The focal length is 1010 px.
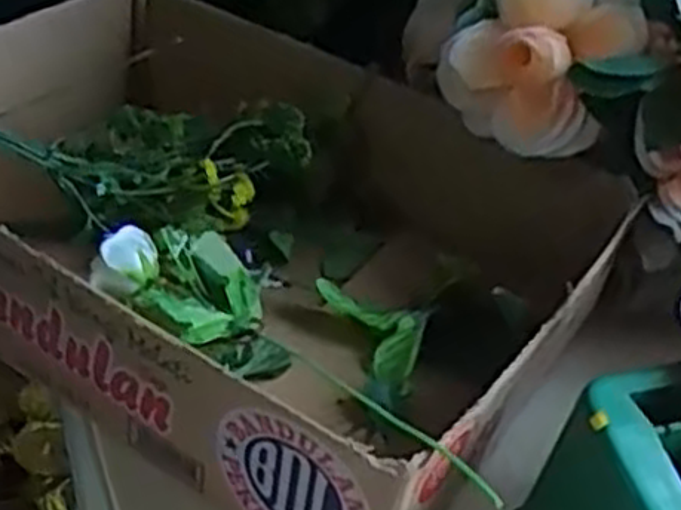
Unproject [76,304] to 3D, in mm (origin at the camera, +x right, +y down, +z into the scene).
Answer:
(-117, 22, 437)

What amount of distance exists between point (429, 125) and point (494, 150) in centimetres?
4.0

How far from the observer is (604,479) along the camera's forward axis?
387 millimetres

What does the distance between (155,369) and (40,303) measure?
73mm

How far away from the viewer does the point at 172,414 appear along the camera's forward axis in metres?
0.43

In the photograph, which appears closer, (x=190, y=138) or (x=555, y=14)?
(x=555, y=14)

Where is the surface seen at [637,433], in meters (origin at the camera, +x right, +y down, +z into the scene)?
(0.110, 0.067, 0.383)

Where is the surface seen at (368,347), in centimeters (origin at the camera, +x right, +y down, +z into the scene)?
(1.4, 4.8, 52.3)

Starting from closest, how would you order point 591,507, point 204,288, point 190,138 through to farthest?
point 591,507, point 204,288, point 190,138

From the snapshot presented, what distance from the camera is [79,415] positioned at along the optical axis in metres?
0.48

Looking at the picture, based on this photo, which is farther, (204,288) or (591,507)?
(204,288)

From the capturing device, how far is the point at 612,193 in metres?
0.53

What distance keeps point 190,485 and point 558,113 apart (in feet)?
0.84

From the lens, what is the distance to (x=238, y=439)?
1.347ft

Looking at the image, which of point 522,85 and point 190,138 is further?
point 190,138

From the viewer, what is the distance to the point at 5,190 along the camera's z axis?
0.60 m

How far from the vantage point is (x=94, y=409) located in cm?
46.8

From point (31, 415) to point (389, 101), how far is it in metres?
0.60

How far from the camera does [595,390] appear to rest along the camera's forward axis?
1.267 ft

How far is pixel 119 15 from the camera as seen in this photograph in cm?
66.0

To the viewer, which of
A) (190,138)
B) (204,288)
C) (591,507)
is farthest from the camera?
(190,138)

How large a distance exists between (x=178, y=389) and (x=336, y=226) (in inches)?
8.49

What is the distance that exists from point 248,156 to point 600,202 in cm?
18.7
